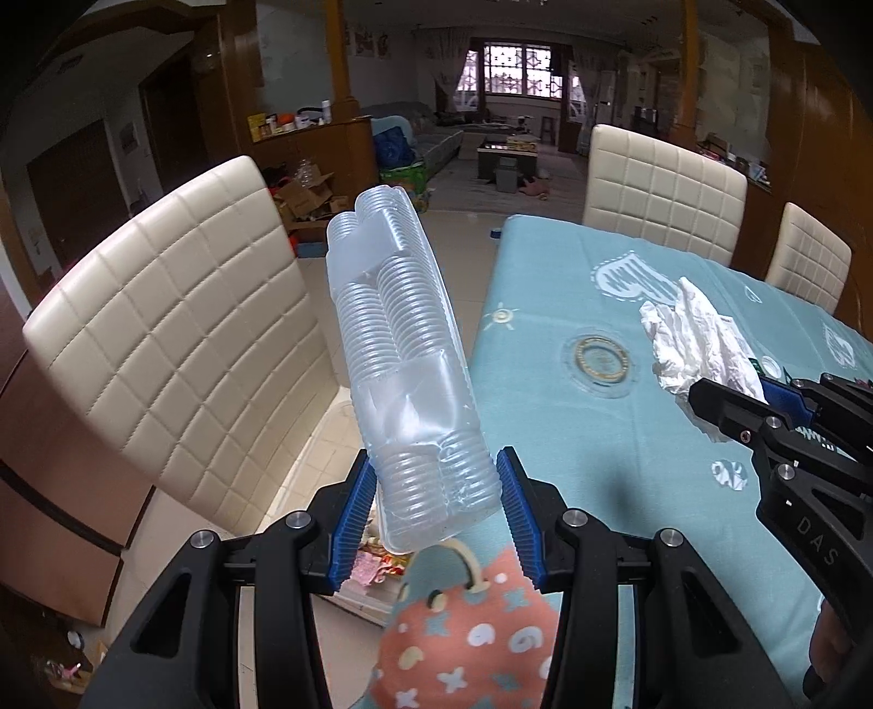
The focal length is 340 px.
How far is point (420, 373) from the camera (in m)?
0.12
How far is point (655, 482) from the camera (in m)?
0.22
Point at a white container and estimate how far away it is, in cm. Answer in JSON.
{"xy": [413, 402], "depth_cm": 11.4}
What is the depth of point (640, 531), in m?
0.19
